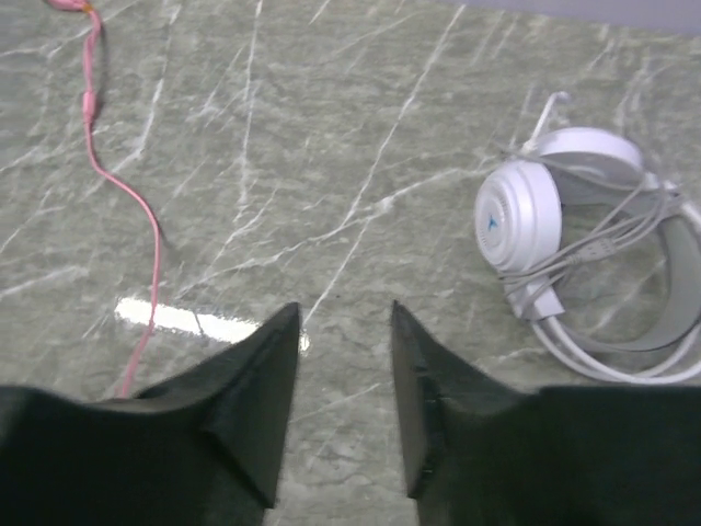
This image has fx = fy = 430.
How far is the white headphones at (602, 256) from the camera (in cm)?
35.9
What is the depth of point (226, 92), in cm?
46.9
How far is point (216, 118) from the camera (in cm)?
45.8
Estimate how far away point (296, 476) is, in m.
0.34
